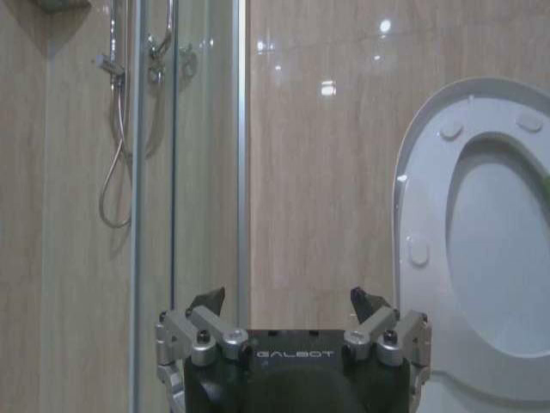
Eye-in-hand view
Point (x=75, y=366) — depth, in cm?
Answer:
106.1 cm
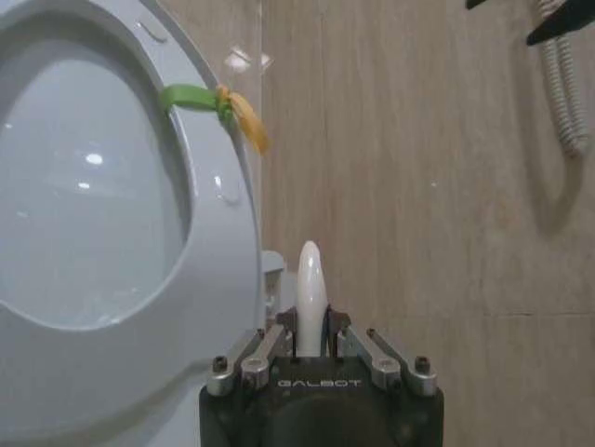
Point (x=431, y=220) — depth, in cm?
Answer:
53.7 cm
